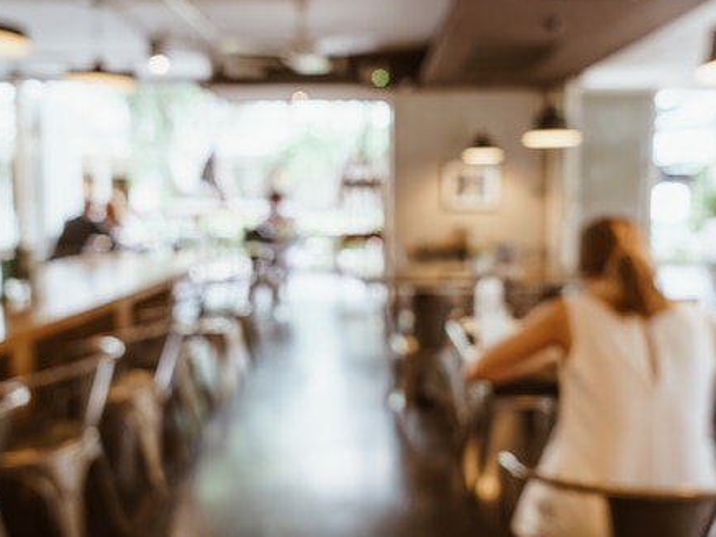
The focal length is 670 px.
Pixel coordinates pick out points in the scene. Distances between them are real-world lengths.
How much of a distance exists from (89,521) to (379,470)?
1399mm

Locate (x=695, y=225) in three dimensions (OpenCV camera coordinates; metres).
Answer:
(5.23, -0.68, 10.33)

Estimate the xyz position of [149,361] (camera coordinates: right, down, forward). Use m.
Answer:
(-1.01, 0.45, 3.32)

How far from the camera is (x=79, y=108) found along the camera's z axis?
973 cm

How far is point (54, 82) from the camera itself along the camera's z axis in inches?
344

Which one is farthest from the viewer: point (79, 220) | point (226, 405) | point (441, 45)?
point (79, 220)

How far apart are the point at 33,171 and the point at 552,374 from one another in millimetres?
8299

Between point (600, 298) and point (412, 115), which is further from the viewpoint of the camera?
point (412, 115)

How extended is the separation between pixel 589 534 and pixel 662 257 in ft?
29.6

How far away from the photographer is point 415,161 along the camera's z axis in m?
8.23

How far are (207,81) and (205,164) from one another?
133 inches

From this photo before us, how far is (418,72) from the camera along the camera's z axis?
7.91 metres

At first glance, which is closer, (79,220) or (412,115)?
(79,220)

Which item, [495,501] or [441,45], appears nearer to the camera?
[495,501]

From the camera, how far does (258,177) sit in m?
13.1

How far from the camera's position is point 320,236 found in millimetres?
12066

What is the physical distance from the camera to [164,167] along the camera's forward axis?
40.4ft

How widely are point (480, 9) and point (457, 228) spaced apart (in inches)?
164

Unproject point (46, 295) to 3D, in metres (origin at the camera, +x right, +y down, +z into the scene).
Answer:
(-1.54, 0.13, 3.38)

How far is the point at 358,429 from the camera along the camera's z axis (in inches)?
165

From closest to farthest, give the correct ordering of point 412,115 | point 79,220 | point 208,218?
point 79,220
point 412,115
point 208,218

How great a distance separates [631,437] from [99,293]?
8.74 ft

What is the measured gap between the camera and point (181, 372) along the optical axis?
4.03 metres
